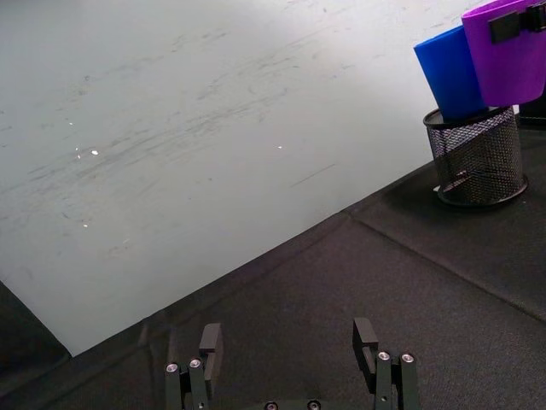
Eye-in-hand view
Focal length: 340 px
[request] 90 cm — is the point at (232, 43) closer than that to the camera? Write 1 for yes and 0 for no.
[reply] 1
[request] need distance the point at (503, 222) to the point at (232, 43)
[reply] About 51.2 cm.
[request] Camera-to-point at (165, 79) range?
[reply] About 59.1 cm.
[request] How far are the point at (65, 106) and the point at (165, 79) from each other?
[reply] About 17.0 cm.
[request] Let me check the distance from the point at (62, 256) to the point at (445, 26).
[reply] About 90.9 cm.
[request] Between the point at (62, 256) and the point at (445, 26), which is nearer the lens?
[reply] The point at (62, 256).
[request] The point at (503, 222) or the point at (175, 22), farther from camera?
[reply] The point at (175, 22).
